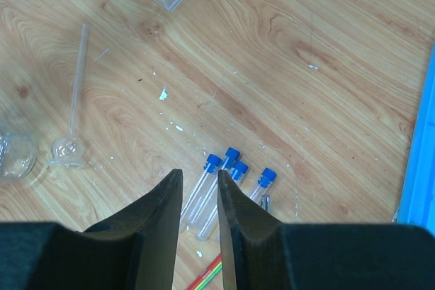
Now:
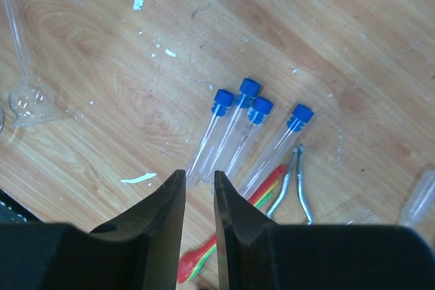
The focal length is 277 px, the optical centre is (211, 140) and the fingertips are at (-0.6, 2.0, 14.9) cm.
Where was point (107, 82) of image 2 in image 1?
[128, 144]
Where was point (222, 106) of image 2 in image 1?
[212, 165]
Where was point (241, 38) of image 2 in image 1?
[228, 123]
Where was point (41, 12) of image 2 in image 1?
[94, 94]
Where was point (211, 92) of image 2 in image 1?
[204, 157]
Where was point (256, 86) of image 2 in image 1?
[236, 153]
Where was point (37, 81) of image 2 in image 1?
[76, 136]
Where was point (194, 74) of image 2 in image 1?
[194, 143]
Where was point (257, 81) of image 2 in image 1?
[238, 150]
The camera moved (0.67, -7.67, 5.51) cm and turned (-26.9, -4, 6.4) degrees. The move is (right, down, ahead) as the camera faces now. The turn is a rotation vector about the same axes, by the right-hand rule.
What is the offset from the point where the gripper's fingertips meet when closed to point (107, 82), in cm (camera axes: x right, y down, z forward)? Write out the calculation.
Match in image 1: (128, 144)
Lens distortion: small
With the camera's turn undone = (128, 144) rotated by (26.9, 4, -6.4) degrees = (135, 16)
Disparity in y = 16 - 82 = -66 px
Pixels from centre = 16 - 140 = -124 px
Depth = (focal length × move down - pixels from centre × move ahead) / disparity = (277 × (-7.67) - (-124) × 5.51) / (-66) = (-2124.59 - (-683.24)) / (-66) = -1441.35 / (-66) = 21.8 cm
Right of the camera = (x - centre x) × depth / focal length = (107 - 211) × 21.8 / 277 = -8.2 cm
Down from the camera = (y - centre y) × depth / focal length = (82 - 140) × 21.8 / 277 = -4.6 cm
From the fingertips = (right, down, depth) - fingertips = (-8.2, -4.6, 21.8) - (-0.6, 2.0, 14.9) = (-7.6, -6.6, 6.9) cm
Between the fingers? no
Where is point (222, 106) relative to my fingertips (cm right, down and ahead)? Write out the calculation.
Match in image 1: (212, 165)
Lens distortion: small
With the camera's turn undone = (212, 165) rotated by (26.9, 4, -6.4) degrees = (228, 28)
Disparity in y = 28 - 106 = -78 px
Pixels from centre = 28 - 140 = -112 px
Depth = (focal length × move down - pixels from centre × move ahead) / disparity = (277 × (-7.67) - (-112) × 5.51) / (-78) = (-2124.59 - (-617.12)) / (-78) = -1507.47 / (-78) = 19.3 cm
Right of the camera = (x - centre x) × depth / focal length = (222 - 211) × 19.3 / 277 = 0.8 cm
Down from the camera = (y - centre y) × depth / focal length = (106 - 140) × 19.3 / 277 = -2.4 cm
From the fingertips = (right, down, depth) - fingertips = (0.8, -2.4, 19.3) - (-0.6, 2.0, 14.9) = (1.4, -4.4, 4.4) cm
Between the fingers? no
